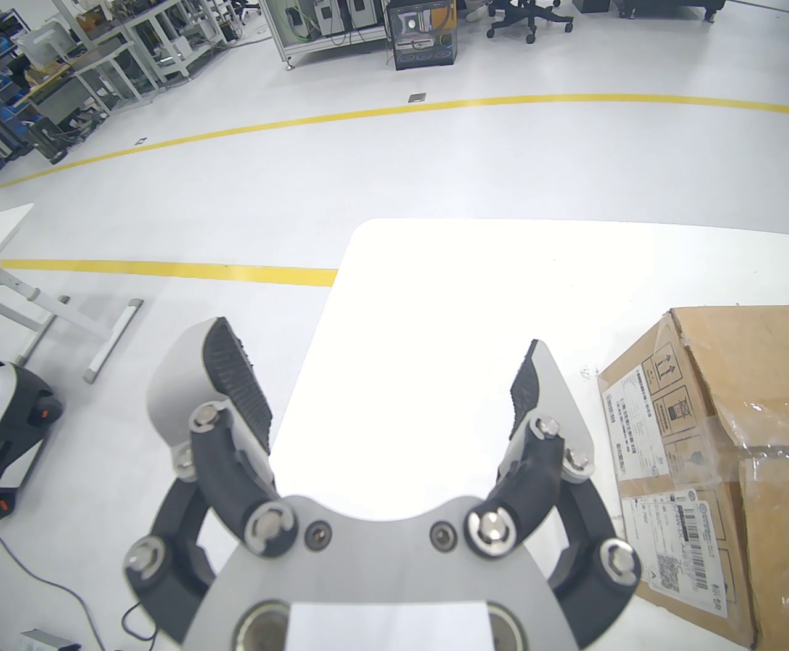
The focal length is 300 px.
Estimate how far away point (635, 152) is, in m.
1.47
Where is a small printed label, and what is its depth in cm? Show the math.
Location: (639, 455)
Opposite edges: (621, 379), (644, 476)
Apparent size = √((644 - 621)² + (476 - 379)²) = 100 px
Physical size ≈ 10.0 cm
Distance from the camera = focal length × physical size / apparent size = 300 × 10.0 / 100 = 30.0 cm
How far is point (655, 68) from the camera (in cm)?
185.7
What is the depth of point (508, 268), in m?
0.49
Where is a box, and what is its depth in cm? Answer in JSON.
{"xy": [697, 399], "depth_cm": 20.6}
